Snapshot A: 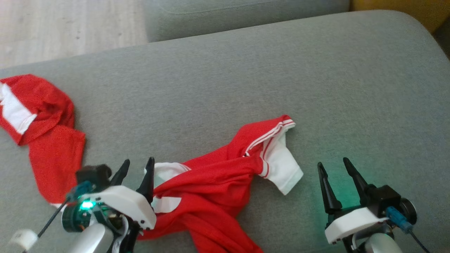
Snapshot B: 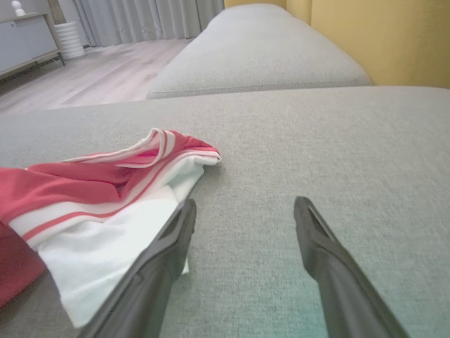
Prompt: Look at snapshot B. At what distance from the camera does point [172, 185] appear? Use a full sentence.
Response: The depth of point [172, 185] is 8.0 inches.

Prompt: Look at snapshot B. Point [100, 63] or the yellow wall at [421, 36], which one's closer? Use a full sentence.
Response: Comparing how far the yellow wall at [421, 36] and point [100, 63] are from the camera, the nearer is the yellow wall at [421, 36].

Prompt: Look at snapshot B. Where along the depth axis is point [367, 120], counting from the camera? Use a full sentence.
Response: The distance from the camera to point [367, 120] comes out to 11.0 inches.

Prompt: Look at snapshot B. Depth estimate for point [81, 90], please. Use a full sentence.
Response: Seen from the camera, point [81, 90] lies at a depth of 75.0 inches.

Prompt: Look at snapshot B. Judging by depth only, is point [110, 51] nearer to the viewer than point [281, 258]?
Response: No

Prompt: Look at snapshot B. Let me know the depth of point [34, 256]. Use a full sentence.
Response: The distance between the lens and point [34, 256] is 6.3 inches.

